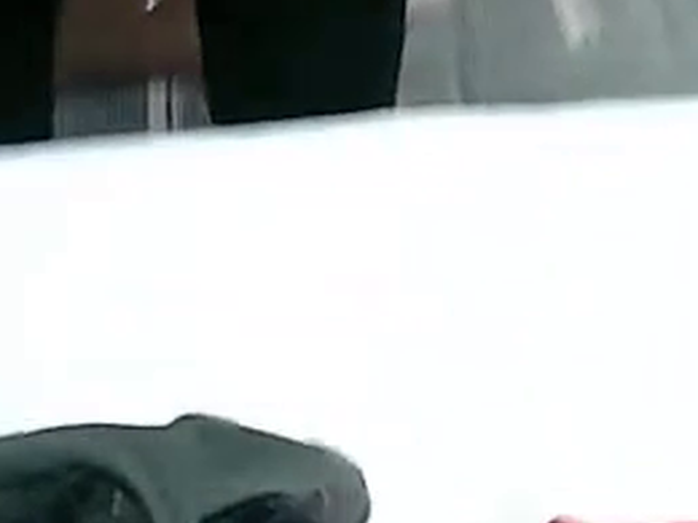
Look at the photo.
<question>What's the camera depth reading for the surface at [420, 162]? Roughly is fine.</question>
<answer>Close to 37 cm.</answer>
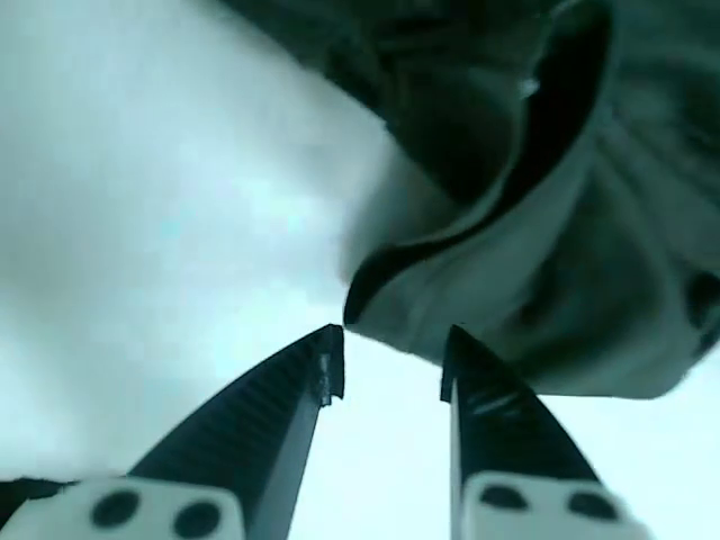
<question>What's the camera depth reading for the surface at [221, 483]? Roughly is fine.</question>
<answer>Close to 8 cm.</answer>
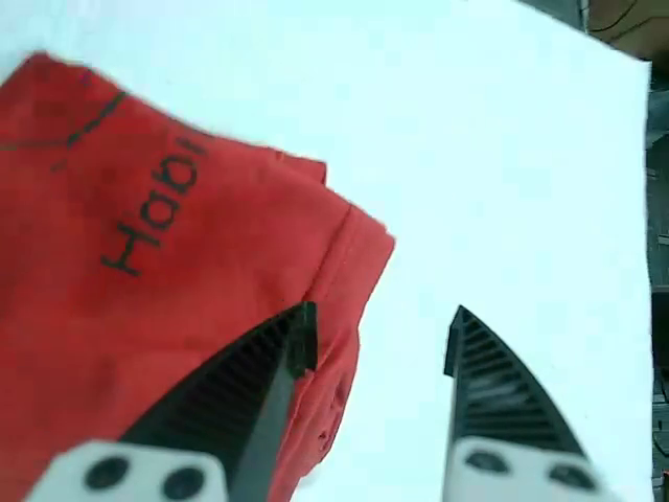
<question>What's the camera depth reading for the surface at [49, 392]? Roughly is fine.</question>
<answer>Close to 16 cm.</answer>
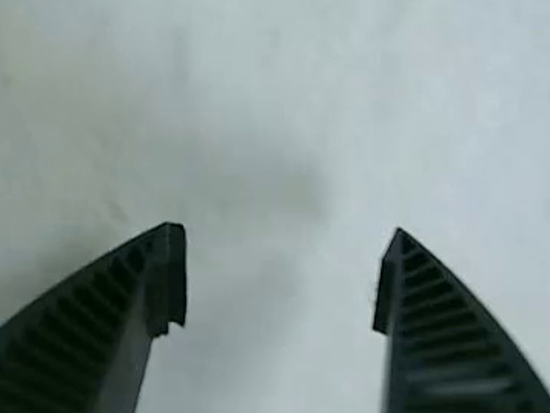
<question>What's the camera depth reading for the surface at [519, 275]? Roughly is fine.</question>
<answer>Close to 16 cm.</answer>
